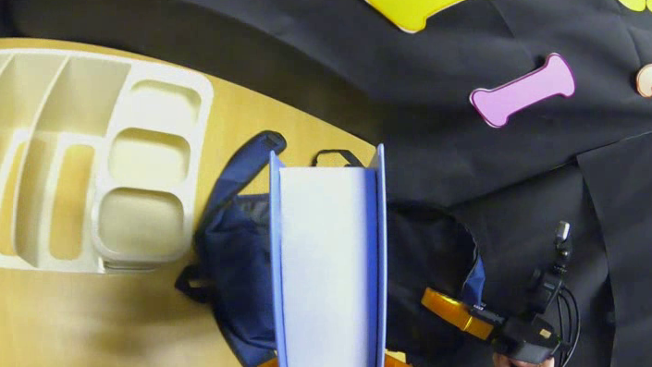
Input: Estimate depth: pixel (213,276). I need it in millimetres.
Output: 375
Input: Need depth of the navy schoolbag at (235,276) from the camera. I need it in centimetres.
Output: 39.2
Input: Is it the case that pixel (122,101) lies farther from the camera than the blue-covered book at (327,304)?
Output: yep
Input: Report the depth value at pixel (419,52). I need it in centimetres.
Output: 47.7
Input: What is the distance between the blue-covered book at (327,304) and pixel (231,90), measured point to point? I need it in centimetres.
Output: 59.4
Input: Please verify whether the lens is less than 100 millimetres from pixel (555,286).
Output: nope
